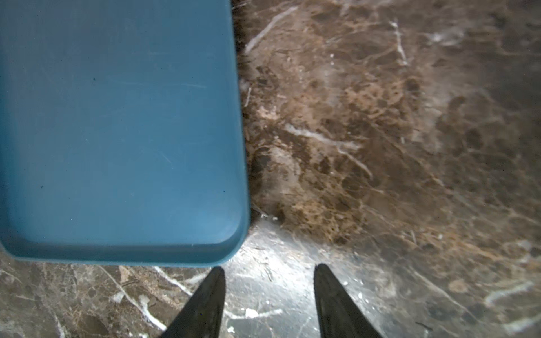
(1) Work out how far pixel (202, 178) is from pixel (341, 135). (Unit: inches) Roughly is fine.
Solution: 4 inches
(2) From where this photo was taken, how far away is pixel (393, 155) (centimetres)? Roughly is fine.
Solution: 11 centimetres
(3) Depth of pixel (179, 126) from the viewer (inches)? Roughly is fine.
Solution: 5 inches
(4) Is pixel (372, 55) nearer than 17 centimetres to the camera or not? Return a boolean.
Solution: True
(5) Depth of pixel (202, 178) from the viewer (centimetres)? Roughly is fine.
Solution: 14 centimetres
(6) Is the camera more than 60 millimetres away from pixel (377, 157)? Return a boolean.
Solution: True
